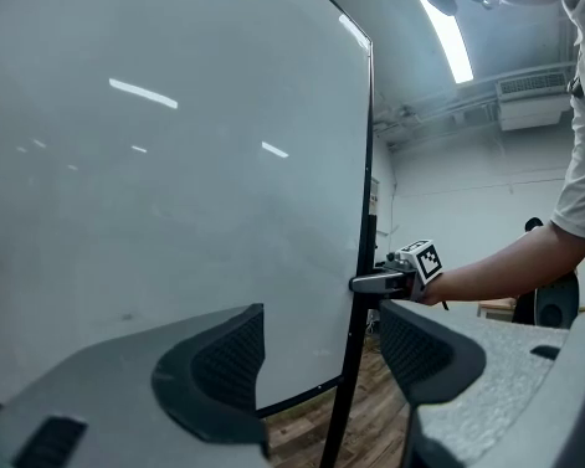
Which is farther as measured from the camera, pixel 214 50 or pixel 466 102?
pixel 466 102

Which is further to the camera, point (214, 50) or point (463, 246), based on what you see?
point (463, 246)

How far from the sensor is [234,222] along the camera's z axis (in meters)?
0.171

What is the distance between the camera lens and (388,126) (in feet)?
8.222

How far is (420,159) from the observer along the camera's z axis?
2705 millimetres

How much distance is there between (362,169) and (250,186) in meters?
0.251

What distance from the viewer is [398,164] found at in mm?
3067

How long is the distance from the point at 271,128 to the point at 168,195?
15.8 centimetres

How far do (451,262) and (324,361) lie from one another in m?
2.931

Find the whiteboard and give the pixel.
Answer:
(144, 144)

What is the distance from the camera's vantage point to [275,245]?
0.785 feet

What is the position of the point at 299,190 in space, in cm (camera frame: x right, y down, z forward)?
(1.0, -6.1, 25.8)

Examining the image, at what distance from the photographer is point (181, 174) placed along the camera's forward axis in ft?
0.443

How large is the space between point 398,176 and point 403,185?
0.722ft

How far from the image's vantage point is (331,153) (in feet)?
0.956

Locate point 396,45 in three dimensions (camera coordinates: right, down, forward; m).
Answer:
(1.147, -2.196, 1.331)

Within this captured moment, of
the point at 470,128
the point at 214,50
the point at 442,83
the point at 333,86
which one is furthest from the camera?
the point at 470,128

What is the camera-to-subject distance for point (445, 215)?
2325 millimetres
